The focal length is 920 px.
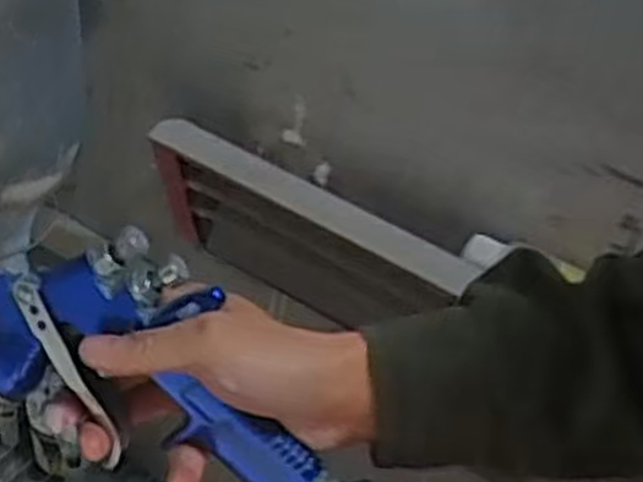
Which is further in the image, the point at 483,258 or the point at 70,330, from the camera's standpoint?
the point at 483,258

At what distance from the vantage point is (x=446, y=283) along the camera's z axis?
83.3 centimetres

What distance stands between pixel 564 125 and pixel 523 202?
0.280 ft

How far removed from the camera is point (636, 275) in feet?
1.457

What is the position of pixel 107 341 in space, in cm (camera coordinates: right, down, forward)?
(-9.5, 4.5, 40.0)

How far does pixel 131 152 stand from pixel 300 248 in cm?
24.5

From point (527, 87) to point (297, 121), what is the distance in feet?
0.788

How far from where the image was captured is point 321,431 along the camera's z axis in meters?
0.427

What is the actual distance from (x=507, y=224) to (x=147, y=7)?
0.428m

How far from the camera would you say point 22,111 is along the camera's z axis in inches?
14.54

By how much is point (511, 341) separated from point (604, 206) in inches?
17.68

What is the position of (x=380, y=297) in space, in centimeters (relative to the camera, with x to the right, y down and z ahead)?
(5.2, 5.4, 89.9)

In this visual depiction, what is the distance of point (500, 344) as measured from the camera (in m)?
0.419

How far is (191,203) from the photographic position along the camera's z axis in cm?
100.1

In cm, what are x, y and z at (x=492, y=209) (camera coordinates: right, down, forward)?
(14.7, -2.7, 88.0)

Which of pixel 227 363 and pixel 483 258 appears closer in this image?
pixel 227 363

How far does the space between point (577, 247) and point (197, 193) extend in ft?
1.203

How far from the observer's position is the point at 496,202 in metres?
0.874

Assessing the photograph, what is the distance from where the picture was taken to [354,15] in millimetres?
865

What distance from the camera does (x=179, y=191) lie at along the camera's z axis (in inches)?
38.79
